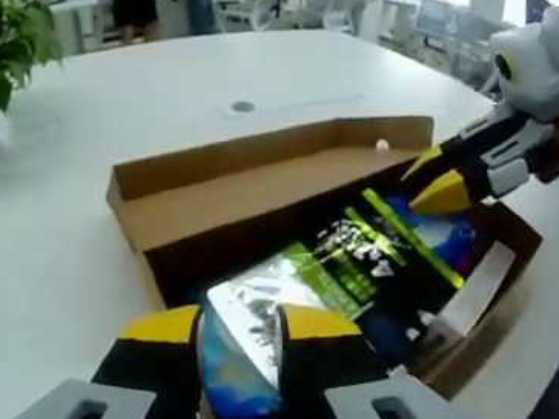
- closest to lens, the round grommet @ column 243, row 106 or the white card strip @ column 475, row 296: The white card strip.
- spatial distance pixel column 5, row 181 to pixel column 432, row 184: 51.4 centimetres.
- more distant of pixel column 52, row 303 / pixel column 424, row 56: Pixel column 424, row 56.
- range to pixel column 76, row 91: 57.2 centimetres.
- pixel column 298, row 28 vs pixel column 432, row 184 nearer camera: Pixel column 432, row 184.
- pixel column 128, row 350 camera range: 7.3 centimetres.
